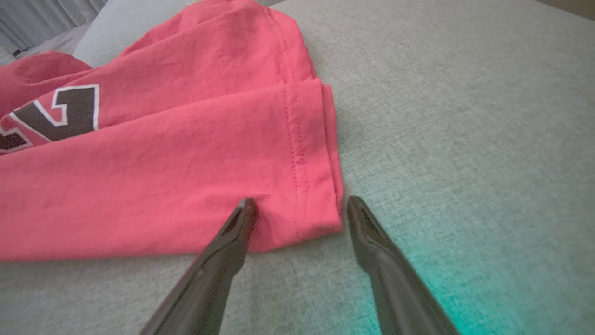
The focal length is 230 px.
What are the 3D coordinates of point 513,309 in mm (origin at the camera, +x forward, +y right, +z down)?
(74, 74, 42)

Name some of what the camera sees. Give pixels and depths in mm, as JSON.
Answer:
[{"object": "jersey", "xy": [162, 163], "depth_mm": 119}]

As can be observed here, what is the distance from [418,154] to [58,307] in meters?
0.182

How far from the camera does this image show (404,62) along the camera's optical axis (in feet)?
0.487

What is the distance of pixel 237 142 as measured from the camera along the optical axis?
4.56 inches

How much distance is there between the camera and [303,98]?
113mm

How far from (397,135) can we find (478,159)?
1.47 inches

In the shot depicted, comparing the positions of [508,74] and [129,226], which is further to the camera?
[508,74]

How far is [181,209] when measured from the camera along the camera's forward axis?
0.357 ft

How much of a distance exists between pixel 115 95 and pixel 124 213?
0.088m

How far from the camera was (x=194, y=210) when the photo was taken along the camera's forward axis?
0.107 m

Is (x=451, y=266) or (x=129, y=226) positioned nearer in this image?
(x=451, y=266)

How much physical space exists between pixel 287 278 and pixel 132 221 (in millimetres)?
80

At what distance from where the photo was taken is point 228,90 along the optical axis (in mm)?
150

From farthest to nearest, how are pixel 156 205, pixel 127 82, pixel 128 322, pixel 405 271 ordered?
1. pixel 127 82
2. pixel 156 205
3. pixel 128 322
4. pixel 405 271

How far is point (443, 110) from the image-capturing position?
12.2cm

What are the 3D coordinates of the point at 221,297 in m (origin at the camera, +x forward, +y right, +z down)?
(0.071, -0.024, 0.034)

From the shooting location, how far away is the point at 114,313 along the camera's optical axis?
0.303 feet
